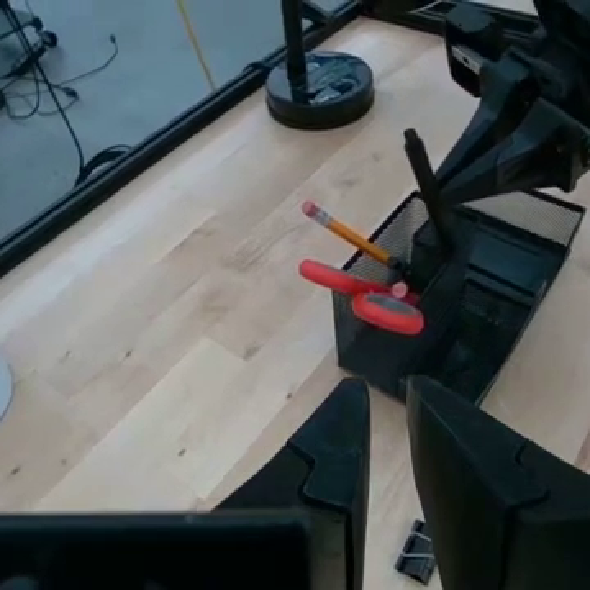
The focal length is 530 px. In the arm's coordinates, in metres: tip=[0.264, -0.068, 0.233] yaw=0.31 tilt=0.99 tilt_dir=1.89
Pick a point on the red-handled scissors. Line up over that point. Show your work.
Red-handled scissors: at (384, 304)
Where the gripper would land: (357, 588)
Gap right in the image ≈ 0.014 m
Gap up in the image ≈ 0.109 m
Image right, in the arm's axes = (cos(yaw), sin(yaw)) = (cos(0.31), sin(0.31)) = (0.952, 0.305)
Image up, in the arm's axes = (-sin(yaw), cos(yaw)) = (-0.305, 0.952)
Move = gap right · image right + gap up · image up = 0.014 · (0.952, 0.305) + 0.109 · (-0.305, 0.952) = (-0.020, 0.108) m
Target = tip + move = (0.264, -0.068) + (-0.020, 0.108) = (0.244, 0.040) m
Distance to move = √((-0.020)² + 0.108²) = 0.110 m
Lined up to begin with (within 0.02 m)? 0.110 ≥ 0.02, so no
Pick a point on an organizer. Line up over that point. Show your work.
Organizer: at (482, 285)
Where the gripper would land: (357, 588)
Gap right in the image ≈ 0.101 m
Gap up in the image ≈ 0.203 m
Image right, in the arm's axes = (cos(yaw), sin(yaw)) = (cos(0.31), sin(0.31)) = (0.952, 0.305)
Image up, in the arm's axes = (-sin(yaw), cos(yaw)) = (-0.305, 0.952)
Move = gap right · image right + gap up · image up = 0.101 · (0.952, 0.305) + 0.203 · (-0.305, 0.952) = (0.034, 0.224) m
Target = tip + move = (0.264, -0.068) + (0.034, 0.224) = (0.298, 0.156) m
Distance to move = √(0.034² + 0.224²) = 0.227 m
Lined up to begin with (within 0.02 m)? 0.227 ≥ 0.02, so no
